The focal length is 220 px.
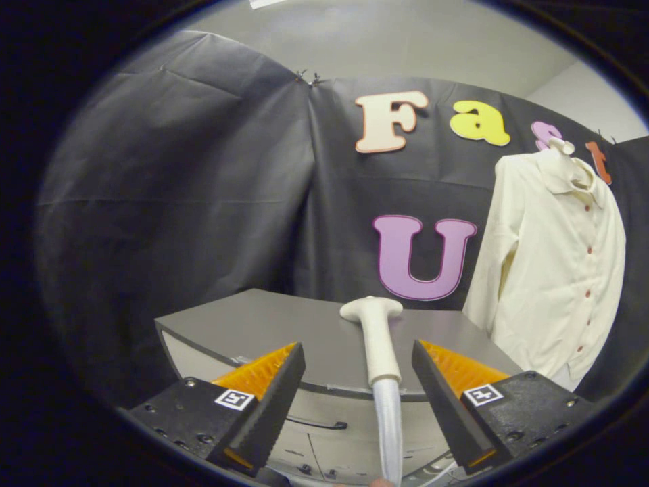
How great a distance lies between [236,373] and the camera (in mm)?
97

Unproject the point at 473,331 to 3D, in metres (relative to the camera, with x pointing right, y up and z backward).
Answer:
(0.241, -0.169, -0.278)

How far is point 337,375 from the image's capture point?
19.4 cm

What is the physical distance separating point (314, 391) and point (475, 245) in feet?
1.969

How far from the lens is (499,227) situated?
27.1 centimetres

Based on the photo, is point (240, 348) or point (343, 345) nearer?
point (240, 348)

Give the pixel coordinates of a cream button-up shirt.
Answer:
(554, 271)

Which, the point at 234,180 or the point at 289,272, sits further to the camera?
the point at 289,272

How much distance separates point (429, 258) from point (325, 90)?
869 millimetres

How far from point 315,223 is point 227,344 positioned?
494 mm

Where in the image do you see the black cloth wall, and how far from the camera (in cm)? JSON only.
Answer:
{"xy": [195, 203], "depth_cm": 44.8}

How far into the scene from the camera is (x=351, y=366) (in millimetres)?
212

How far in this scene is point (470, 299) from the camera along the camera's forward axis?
339 mm

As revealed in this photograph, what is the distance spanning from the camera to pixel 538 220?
0.236m

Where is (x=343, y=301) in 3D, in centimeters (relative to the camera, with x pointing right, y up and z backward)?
(5.6, -21.5, -69.5)

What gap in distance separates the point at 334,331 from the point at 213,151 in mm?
533

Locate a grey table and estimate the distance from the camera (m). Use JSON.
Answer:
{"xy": [263, 325], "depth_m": 0.332}

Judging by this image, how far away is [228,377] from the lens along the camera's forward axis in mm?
91

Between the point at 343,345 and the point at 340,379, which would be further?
the point at 343,345

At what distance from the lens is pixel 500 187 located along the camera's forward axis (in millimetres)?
286
